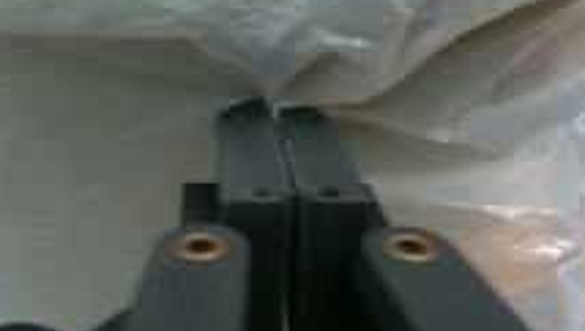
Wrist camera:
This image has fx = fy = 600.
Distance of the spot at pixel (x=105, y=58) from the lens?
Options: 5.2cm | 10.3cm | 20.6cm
10.3cm
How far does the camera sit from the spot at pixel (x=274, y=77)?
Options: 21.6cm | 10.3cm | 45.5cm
10.3cm
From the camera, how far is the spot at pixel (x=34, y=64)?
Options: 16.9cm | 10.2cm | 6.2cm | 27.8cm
10.2cm
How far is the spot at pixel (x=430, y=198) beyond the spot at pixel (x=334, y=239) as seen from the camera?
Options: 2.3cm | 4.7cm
4.7cm
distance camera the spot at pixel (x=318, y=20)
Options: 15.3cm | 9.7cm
9.7cm
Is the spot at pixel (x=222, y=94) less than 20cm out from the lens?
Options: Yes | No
Yes
